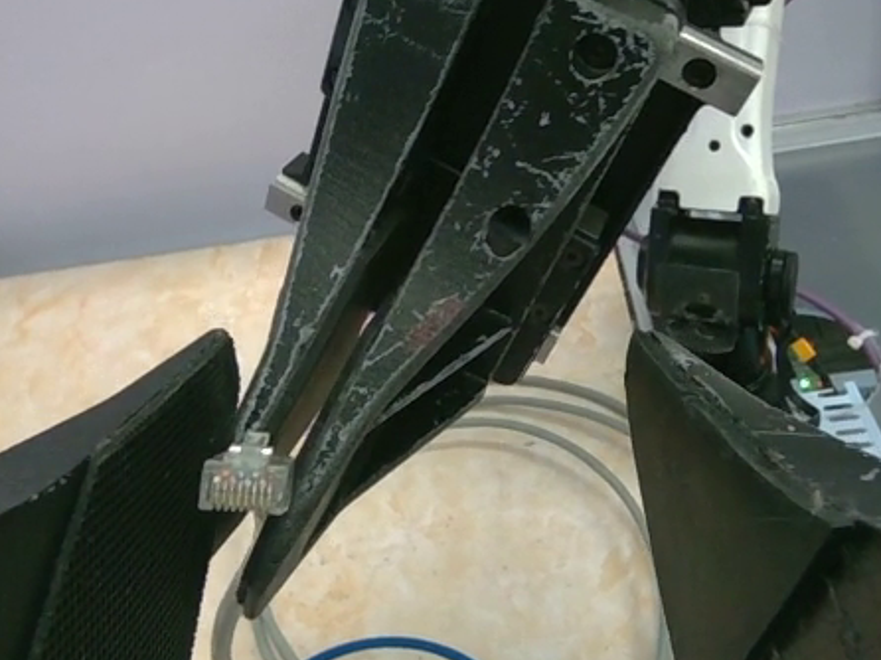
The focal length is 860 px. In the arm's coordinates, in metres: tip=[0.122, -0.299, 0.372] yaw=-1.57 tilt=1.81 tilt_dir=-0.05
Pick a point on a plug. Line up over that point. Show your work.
Plug: pixel (240, 477)
Spot straight below the gripper: (432, 353)
Gap right in the image ≈ -0.028 m
Gap up in the image ≈ -0.026 m
Image right, in the arm's axes = (cos(yaw), sin(yaw)) = (cos(-1.57), sin(-1.57)) = (0.001, -1.000)
Image up, in the arm's axes = (-sin(yaw), cos(yaw)) = (1.000, 0.001)
Move = gap right × image right + gap up × image up = -0.028 × (0.001, -1.000) + (-0.026) × (1.000, 0.001) = (-0.026, 0.028) m
Target = tip + move = (0.122, -0.299) + (-0.026, 0.028) = (0.096, -0.271) m
Length of the move = √((-0.026)² + 0.028²) = 0.038 m
Lined up to begin with (within 0.02 m)? 0.038 ≥ 0.02, so no
